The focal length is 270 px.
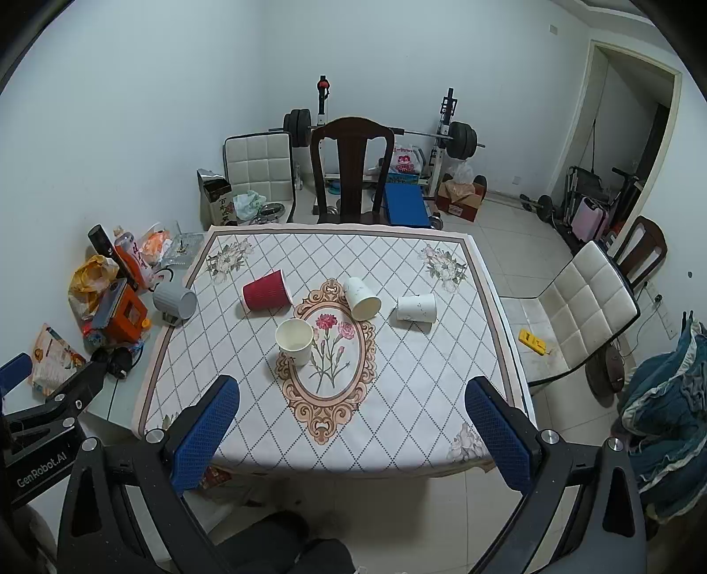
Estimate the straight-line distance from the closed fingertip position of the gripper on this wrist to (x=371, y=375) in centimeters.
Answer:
45.0

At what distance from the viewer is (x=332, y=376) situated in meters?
0.555

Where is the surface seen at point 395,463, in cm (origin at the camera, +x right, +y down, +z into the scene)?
(8.4, 30.9, 44.4)

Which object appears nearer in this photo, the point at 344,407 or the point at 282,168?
the point at 344,407

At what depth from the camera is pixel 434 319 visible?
60.7cm

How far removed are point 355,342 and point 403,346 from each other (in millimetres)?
108

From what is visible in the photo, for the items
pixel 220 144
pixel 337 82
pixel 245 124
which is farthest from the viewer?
pixel 337 82

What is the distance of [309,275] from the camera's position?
731 millimetres

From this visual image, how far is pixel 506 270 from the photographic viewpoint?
184.9cm

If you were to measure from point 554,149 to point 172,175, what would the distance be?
3345mm

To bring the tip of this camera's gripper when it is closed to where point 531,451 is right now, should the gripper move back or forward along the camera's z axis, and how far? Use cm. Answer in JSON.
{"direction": "back", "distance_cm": 6.7}

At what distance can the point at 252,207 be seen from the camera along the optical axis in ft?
4.472

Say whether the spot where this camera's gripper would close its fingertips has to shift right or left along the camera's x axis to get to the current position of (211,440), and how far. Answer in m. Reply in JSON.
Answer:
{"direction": "left", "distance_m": 0.056}

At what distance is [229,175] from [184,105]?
0.600 meters

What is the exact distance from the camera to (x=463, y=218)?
2232mm

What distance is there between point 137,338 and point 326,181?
2.236 meters

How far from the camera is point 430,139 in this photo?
83.55 inches

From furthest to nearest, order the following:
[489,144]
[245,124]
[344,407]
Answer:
[489,144]
[245,124]
[344,407]

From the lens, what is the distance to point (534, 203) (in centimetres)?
245.7

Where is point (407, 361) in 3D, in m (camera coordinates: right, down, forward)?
(0.123, 0.136, 0.583)

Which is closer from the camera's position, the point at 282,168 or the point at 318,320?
the point at 318,320

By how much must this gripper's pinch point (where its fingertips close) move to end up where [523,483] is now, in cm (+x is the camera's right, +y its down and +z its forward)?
(5.5, 2.3, -6.9)

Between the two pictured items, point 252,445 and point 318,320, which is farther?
point 318,320

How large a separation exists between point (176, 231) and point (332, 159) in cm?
190.3

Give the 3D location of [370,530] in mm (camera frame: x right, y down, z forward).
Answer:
(81, 942, 815)

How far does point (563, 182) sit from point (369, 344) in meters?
3.231

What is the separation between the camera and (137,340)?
0.564 metres
